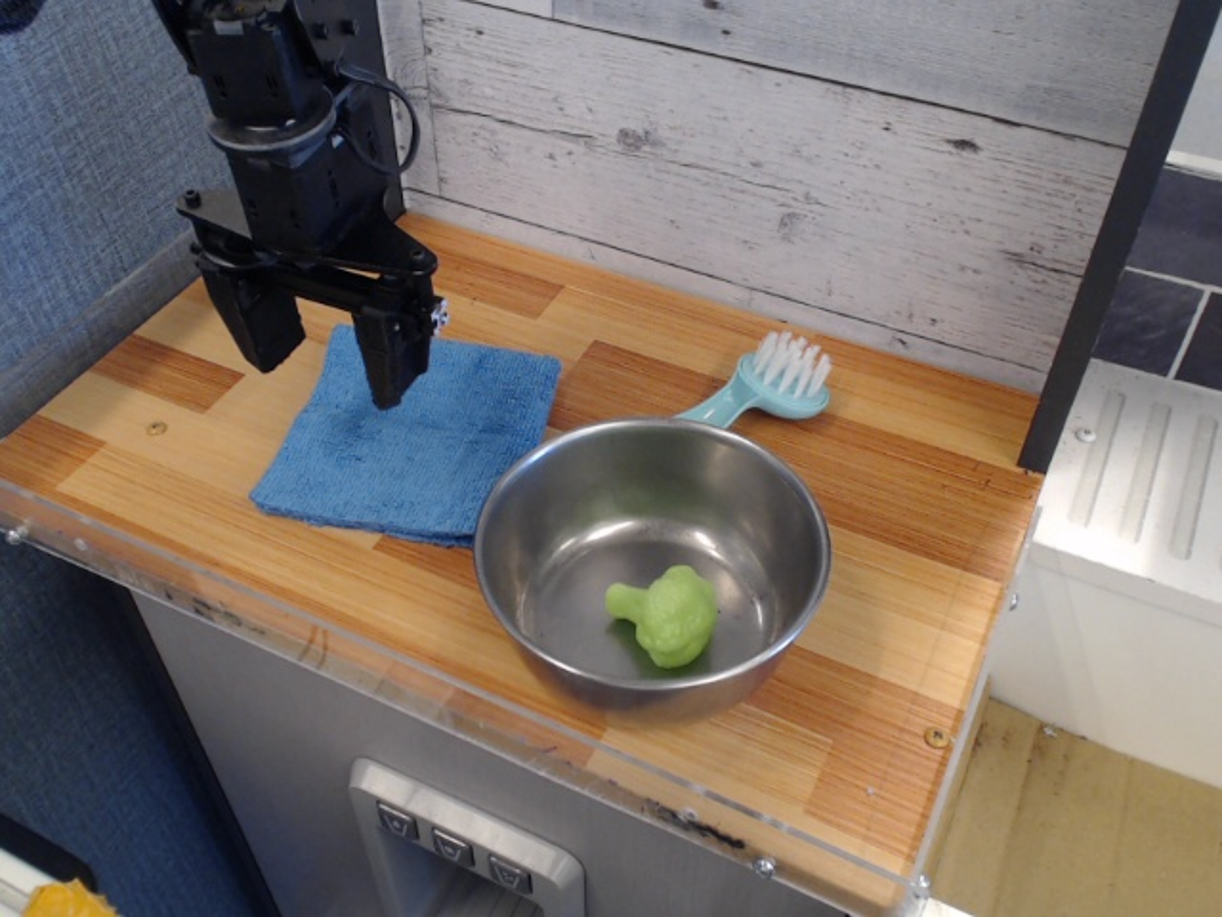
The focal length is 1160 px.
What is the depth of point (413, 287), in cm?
39.1
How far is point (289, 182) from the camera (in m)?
0.368
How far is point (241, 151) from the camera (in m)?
0.355
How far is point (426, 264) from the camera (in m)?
0.383
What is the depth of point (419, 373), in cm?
44.0
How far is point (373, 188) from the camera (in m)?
0.406
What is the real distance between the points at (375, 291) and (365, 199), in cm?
3.4
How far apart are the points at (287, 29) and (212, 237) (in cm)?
10.1
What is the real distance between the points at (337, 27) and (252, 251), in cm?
9.5
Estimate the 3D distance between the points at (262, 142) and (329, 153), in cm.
2.8
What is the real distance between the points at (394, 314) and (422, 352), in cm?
4.0
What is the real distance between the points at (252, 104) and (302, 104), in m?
0.015
